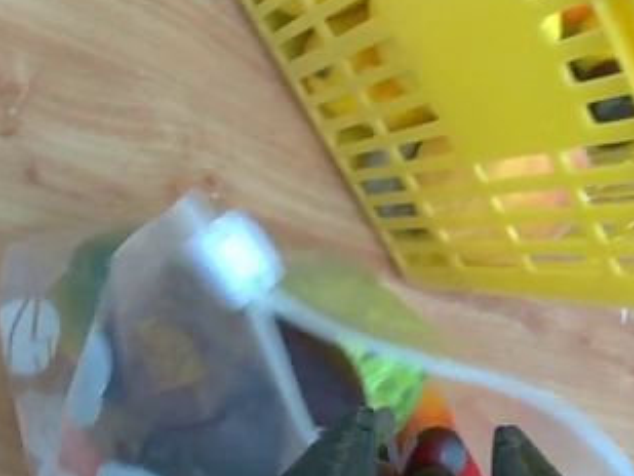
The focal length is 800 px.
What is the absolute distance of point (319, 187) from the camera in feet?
1.417

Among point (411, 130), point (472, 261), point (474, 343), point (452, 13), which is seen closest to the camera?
point (452, 13)

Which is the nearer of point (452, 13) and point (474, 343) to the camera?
point (452, 13)

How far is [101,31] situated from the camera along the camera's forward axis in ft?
1.270

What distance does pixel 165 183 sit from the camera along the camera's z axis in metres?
0.391

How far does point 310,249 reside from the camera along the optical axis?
425mm

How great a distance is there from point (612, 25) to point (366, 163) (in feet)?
0.624

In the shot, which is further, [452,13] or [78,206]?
[78,206]

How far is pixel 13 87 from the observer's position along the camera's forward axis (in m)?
0.365

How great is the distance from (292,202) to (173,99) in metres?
0.075

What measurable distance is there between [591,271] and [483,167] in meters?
0.062

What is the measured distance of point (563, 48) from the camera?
260 millimetres

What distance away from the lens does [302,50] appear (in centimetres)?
40.3

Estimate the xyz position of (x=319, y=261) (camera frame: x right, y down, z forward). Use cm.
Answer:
(0.2, 1.3, 41.8)

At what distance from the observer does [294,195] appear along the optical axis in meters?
0.424

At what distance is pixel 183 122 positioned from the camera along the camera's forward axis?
0.400 metres

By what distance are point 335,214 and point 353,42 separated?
0.110 metres

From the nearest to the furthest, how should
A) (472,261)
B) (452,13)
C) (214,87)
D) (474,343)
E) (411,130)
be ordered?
1. (452,13)
2. (411,130)
3. (472,261)
4. (214,87)
5. (474,343)

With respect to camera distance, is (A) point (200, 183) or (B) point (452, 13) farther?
(A) point (200, 183)

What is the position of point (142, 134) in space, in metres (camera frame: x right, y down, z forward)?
(-0.078, -0.046, 0.390)

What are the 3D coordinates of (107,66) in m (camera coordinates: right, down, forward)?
(-0.092, -0.075, 0.386)

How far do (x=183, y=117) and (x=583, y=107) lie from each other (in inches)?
7.97

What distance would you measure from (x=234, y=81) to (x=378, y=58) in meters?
0.091
